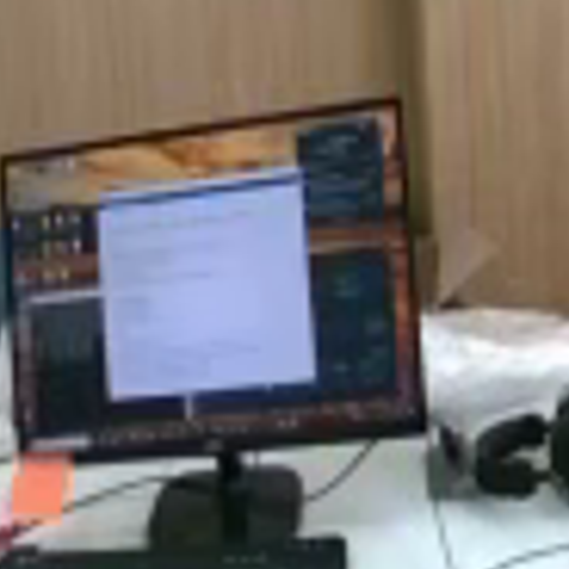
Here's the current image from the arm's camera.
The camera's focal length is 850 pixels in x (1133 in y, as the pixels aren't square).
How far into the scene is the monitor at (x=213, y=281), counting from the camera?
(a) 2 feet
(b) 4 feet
b
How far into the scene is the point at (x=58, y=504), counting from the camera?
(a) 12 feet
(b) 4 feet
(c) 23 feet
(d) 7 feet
b
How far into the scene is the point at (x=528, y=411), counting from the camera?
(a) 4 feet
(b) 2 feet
a
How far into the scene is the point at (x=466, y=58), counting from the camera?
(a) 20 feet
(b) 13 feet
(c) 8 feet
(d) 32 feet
c
